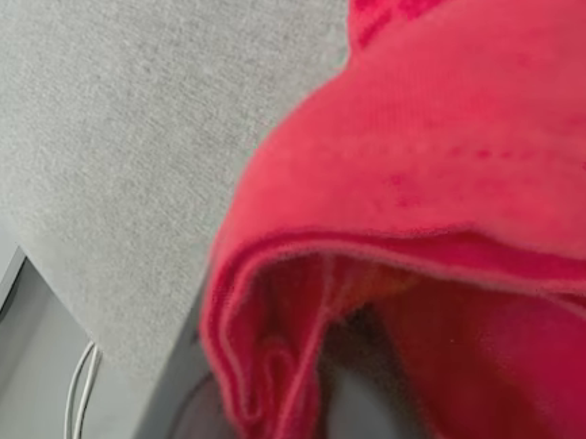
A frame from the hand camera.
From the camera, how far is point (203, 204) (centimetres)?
22.6 centimeters
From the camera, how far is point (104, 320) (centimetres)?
25.8 centimeters
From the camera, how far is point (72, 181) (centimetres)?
29.1 centimeters
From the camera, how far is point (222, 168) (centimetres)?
22.1 centimeters
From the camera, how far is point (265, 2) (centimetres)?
22.0 centimeters
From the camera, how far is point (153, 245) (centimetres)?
24.5 centimeters
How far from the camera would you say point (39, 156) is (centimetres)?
31.4 centimeters
